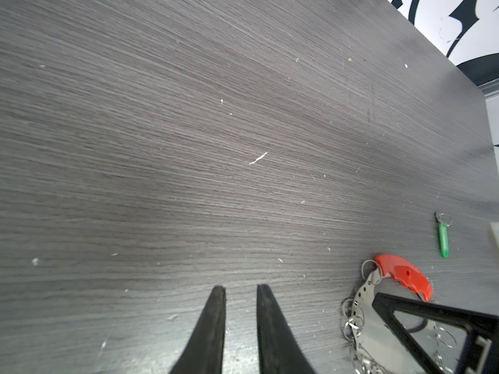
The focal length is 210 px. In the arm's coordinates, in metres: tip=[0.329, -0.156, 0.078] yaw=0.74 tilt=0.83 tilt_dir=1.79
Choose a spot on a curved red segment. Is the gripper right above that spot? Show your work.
Curved red segment: at (403, 271)
Where the gripper would land: (197, 274)
Error right in the picture ≈ 0.249 m
Error up in the picture ≈ -0.017 m
Picture right, in the arm's axes = (cos(yaw), sin(yaw)) = (cos(0.74), sin(0.74)) = (0.738, 0.674)
Picture up, in the arm's axes = (-sin(yaw), cos(yaw)) = (-0.674, 0.738)
Move = error right · picture right + error up · picture up = 0.249 · (0.738, 0.674) + (-0.017) · (-0.674, 0.738) = (0.195, 0.155) m
Target = tip + move = (0.329, -0.156) + (0.195, 0.155) = (0.524, -0.001) m
Distance to move = √(0.195² + 0.155²) = 0.249 m
Lined up (within 0.02 m)? 0.249 ≥ 0.02, so no
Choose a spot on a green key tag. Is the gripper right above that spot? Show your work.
Green key tag: at (443, 225)
Where the gripper would land: (197, 274)
Error right in the picture ≈ 0.388 m
Error up in the picture ≈ 0.035 m
Picture right, in the arm's axes = (cos(yaw), sin(yaw)) = (cos(0.74), sin(0.74)) = (0.738, 0.674)
Picture up, in the arm's axes = (-sin(yaw), cos(yaw)) = (-0.674, 0.738)
Move = error right · picture right + error up · picture up = 0.388 · (0.738, 0.674) + 0.035 · (-0.674, 0.738) = (0.263, 0.287) m
Target = tip + move = (0.329, -0.156) + (0.263, 0.287) = (0.592, 0.131) m
Distance to move = √(0.263² + 0.287²) = 0.389 m
Lined up (within 0.02 m)? 0.389 ≥ 0.02, so no
